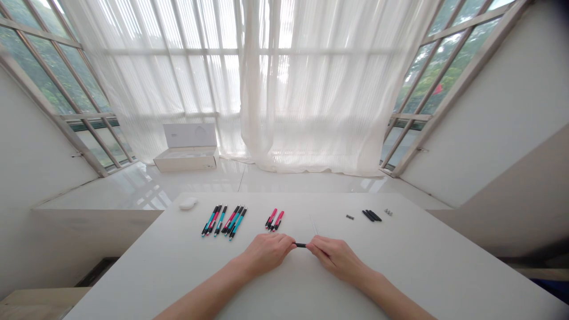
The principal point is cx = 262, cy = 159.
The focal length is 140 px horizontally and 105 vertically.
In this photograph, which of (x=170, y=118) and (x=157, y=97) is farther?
(x=170, y=118)

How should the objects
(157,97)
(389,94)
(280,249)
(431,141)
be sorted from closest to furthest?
(280,249) → (431,141) → (389,94) → (157,97)

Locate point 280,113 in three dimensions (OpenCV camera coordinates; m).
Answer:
(0.110, -0.382, 0.871)

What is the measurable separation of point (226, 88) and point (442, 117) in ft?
3.539

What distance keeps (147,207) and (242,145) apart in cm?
112.4

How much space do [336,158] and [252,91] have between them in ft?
2.568

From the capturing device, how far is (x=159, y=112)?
2.990ft

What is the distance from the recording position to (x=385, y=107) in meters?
0.808

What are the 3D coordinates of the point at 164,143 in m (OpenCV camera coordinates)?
(-0.723, -0.160, 1.015)

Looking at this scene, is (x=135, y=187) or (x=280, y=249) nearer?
(x=280, y=249)

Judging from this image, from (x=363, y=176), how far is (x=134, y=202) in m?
1.641

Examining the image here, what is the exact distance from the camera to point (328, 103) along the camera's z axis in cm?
85.2

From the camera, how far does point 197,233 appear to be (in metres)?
0.396

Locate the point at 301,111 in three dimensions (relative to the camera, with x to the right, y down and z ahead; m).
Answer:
(0.234, -0.389, 0.845)

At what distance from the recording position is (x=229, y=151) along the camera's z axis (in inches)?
42.76

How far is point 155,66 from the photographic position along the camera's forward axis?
76.5 cm

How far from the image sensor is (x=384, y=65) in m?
0.739

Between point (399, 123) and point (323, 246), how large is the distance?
3.194ft

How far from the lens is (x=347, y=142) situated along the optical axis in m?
0.933

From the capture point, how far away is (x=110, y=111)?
836mm

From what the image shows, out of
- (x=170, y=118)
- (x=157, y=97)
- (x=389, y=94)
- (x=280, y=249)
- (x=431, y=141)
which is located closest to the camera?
(x=280, y=249)

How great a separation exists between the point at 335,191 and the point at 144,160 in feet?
5.186

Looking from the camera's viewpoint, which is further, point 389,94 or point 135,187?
point 135,187
